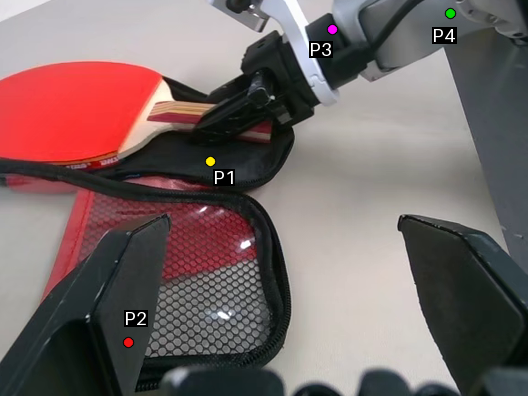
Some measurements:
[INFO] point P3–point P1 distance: 12.0 cm.
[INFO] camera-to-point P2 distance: 6.9 cm.
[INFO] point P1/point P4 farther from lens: Point P1.
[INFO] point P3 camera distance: 22.2 cm.
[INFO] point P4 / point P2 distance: 23.2 cm.
